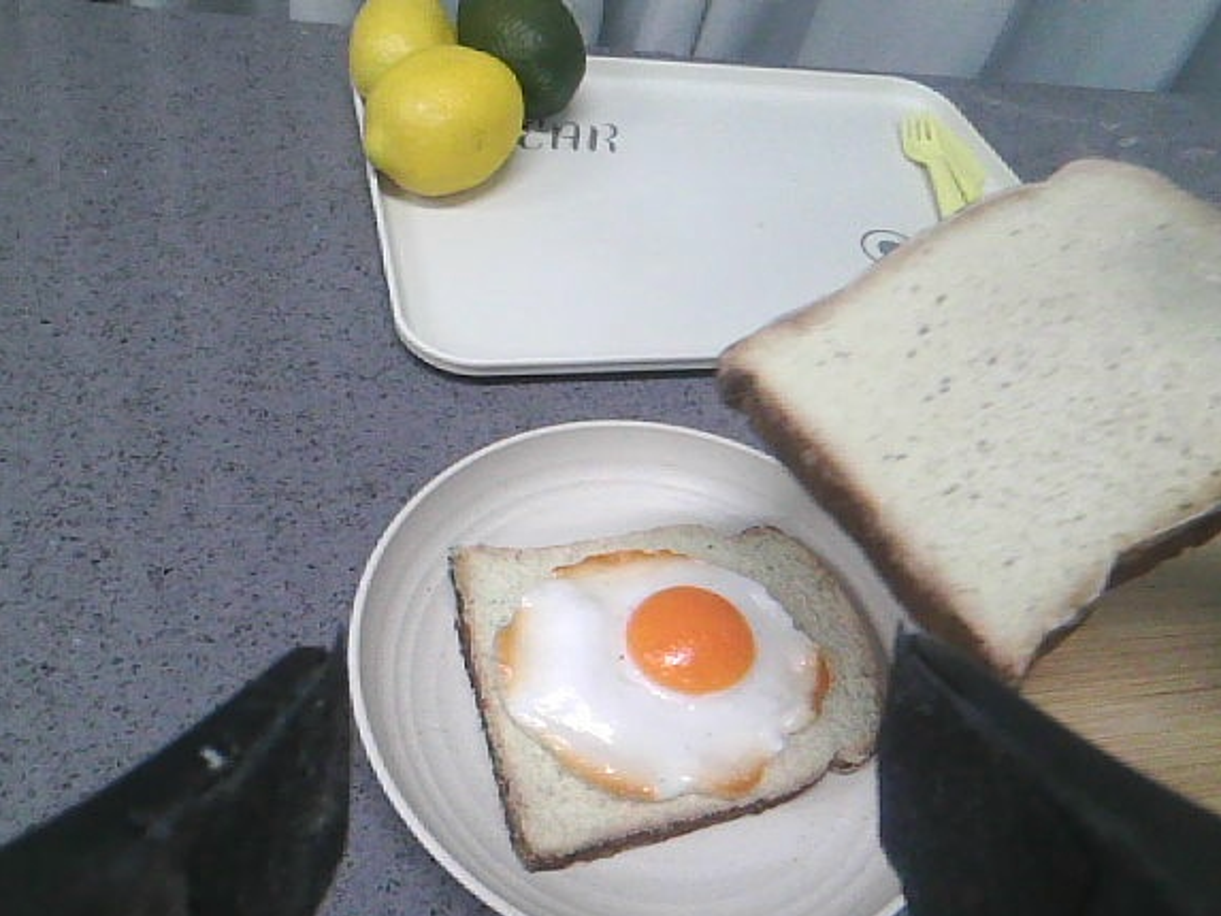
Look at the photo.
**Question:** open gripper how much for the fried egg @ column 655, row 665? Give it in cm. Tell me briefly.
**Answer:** I'd say 9.0 centimetres.

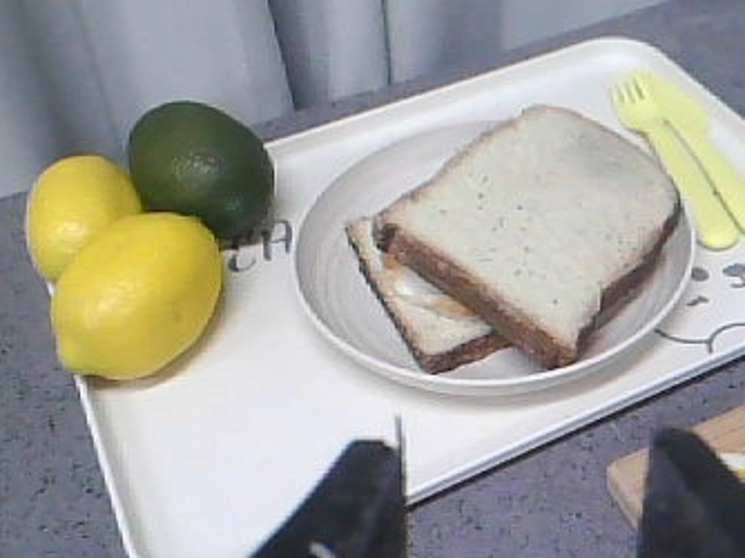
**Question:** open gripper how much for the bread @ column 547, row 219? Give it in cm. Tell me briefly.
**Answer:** I'd say 10.7 centimetres.

